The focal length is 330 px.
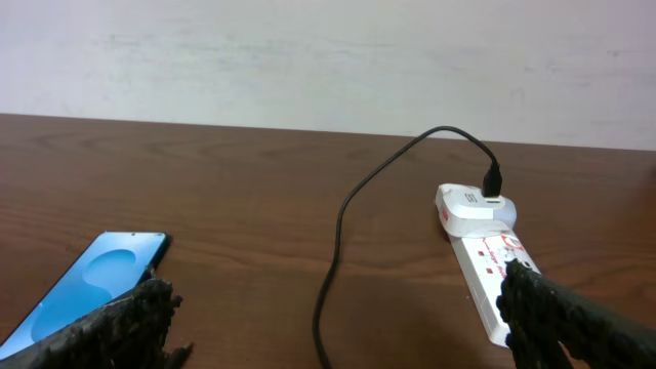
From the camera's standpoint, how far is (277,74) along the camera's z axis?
1.868ft

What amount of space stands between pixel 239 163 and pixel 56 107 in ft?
1.372

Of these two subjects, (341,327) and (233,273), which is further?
(233,273)

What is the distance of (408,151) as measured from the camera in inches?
21.96

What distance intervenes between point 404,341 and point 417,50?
443 mm

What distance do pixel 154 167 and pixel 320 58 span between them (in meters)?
0.313

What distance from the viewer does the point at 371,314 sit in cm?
28.5

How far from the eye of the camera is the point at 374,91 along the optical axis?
57.4 cm

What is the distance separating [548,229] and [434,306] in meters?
0.203

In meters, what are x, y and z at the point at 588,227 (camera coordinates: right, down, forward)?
(0.318, 0.053, 0.396)

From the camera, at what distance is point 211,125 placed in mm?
631

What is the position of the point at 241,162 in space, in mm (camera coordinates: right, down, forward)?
(-129, -32, 515)

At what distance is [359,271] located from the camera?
0.326 meters

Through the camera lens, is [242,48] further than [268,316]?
Yes

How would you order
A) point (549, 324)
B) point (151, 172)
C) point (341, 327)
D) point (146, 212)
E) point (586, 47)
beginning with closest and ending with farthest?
point (549, 324) → point (341, 327) → point (146, 212) → point (151, 172) → point (586, 47)

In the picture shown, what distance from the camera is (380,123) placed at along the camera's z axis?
1.975 ft

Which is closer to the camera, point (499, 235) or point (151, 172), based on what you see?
point (499, 235)

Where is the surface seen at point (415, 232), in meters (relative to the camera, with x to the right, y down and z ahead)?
(0.103, 0.056, 0.378)

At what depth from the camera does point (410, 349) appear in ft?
0.846

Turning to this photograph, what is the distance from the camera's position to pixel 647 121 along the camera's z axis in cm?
56.7

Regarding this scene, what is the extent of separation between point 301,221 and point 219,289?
4.84 inches

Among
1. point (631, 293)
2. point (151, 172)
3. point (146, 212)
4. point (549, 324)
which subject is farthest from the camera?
point (151, 172)

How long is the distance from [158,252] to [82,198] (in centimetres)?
17.6
